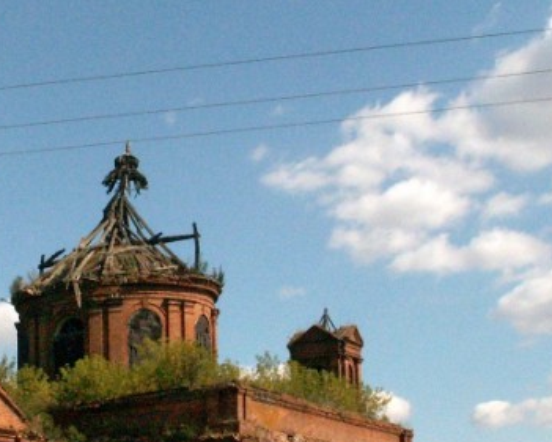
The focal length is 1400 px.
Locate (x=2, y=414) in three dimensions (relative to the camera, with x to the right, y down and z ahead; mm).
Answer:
(-7009, 4982, 35551)

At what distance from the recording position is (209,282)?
47309 mm

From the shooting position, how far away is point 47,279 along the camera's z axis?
1863 inches

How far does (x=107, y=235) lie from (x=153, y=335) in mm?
4740

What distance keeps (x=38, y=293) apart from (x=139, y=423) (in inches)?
367

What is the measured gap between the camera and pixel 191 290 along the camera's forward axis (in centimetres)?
4678

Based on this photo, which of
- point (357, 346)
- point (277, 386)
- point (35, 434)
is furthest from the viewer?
point (357, 346)

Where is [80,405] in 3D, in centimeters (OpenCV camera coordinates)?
(-562, 532, 4022)

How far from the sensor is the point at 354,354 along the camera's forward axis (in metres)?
53.7

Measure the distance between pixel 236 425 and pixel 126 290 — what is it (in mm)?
9891

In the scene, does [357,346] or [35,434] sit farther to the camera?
[357,346]

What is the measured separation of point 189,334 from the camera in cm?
4651

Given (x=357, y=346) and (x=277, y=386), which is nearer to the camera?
(x=277, y=386)

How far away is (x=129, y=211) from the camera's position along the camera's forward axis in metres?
49.8

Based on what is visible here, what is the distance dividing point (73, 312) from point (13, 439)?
1141cm

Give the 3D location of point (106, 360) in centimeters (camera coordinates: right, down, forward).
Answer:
(-529, 437, 4346)

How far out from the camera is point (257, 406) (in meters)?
39.2

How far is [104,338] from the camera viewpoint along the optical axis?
1798 inches

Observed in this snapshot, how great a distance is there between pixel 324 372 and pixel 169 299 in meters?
7.06

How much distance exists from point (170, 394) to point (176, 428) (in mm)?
991

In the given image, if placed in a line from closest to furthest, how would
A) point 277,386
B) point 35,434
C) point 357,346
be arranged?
1. point 35,434
2. point 277,386
3. point 357,346

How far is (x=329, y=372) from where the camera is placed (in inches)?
2051
